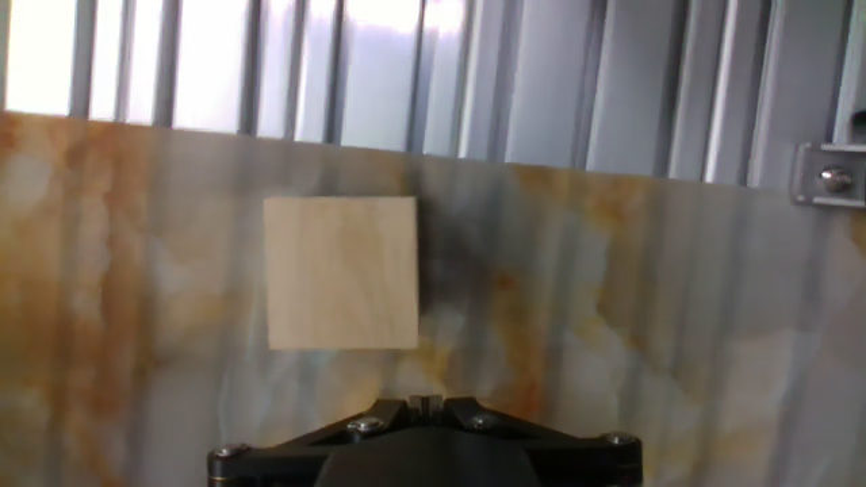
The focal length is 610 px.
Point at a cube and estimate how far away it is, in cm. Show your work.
Position in the image: (343, 275)
Opposite edges: (265, 273), (417, 273)
Size in pixels = 417 - 265 = 152 px
True size ~ 6.0 cm
Distance = focal length * true size / size in pixels = 610 * 6.0 / 152 = 24.1 cm
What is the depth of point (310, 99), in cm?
29.2
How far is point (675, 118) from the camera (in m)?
0.294
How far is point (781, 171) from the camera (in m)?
0.296
